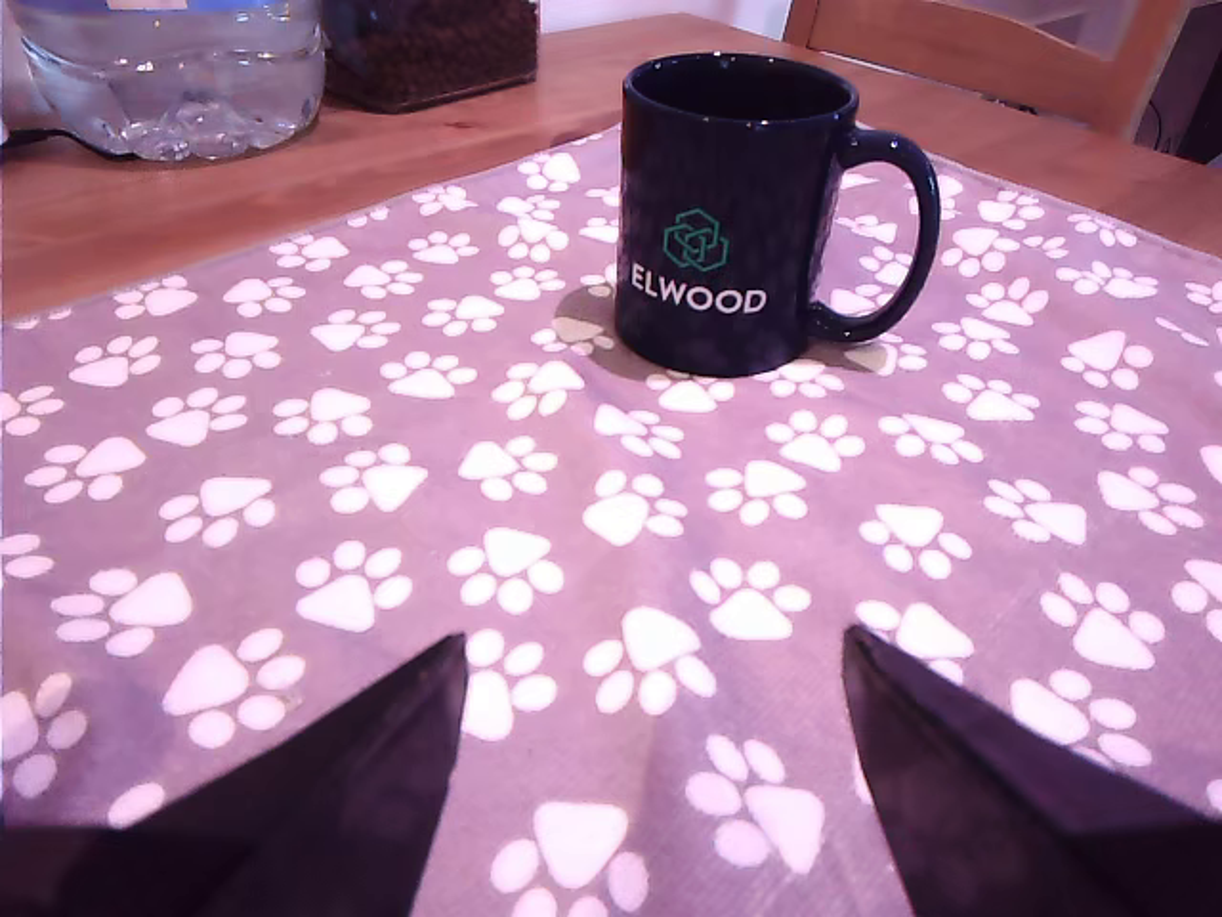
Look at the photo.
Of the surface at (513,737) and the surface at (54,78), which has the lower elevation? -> The surface at (513,737).
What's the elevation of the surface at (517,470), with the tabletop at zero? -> 0.000 metres.
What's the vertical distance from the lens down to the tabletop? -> 0.177 metres.
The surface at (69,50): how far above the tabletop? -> 0.058 metres.
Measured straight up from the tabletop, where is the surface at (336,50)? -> 0.031 metres.
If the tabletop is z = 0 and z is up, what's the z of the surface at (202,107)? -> 0.027 metres.
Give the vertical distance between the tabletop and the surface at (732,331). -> 0.018 metres.
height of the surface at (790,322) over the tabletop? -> 0.019 metres.
